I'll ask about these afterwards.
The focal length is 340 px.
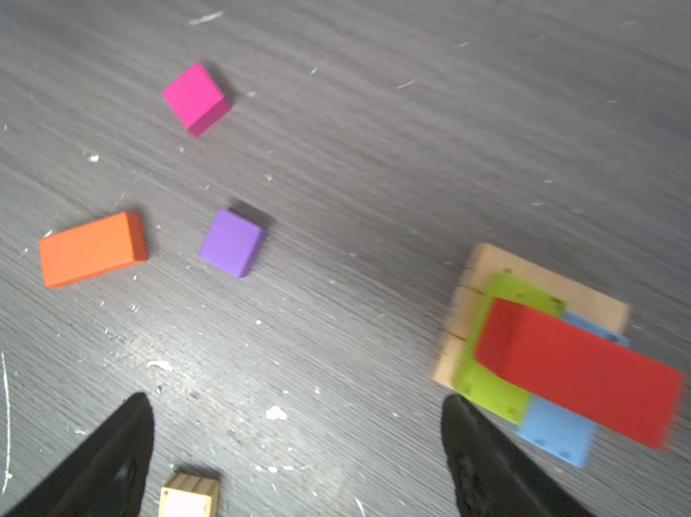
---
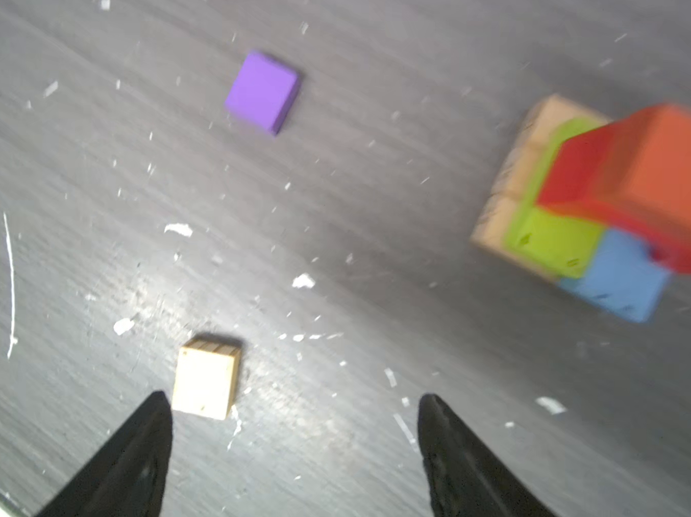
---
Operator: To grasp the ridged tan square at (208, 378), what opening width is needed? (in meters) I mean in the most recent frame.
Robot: approx. 0.032 meters
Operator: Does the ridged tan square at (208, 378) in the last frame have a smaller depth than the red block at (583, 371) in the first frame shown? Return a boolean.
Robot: false
